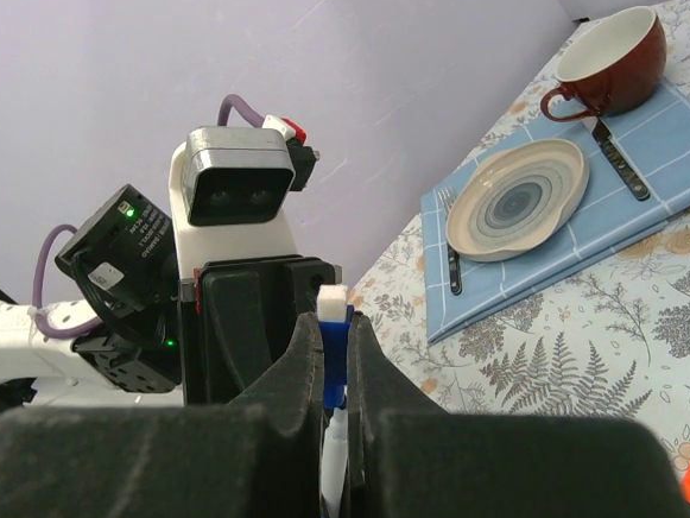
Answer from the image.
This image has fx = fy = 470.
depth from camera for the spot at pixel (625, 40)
536 mm
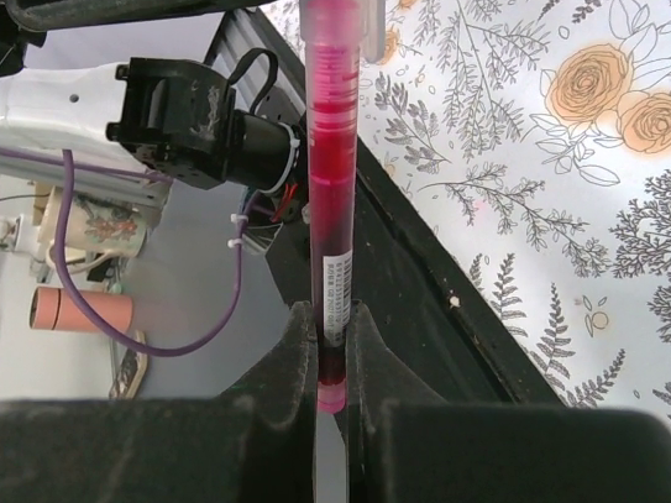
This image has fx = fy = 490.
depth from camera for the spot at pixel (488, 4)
297 mm
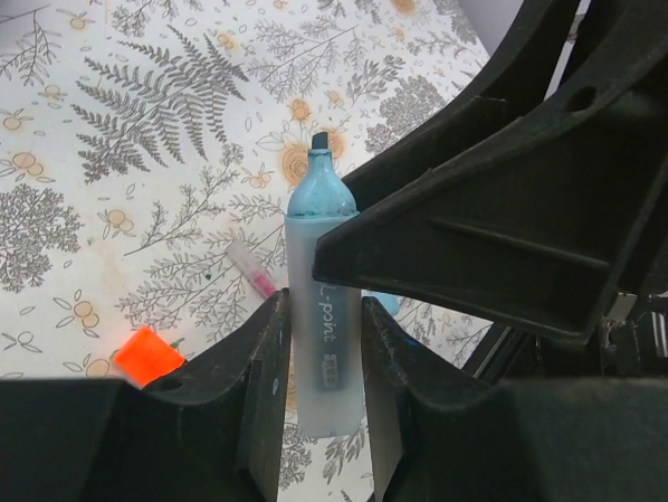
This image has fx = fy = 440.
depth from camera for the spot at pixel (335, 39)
429 mm
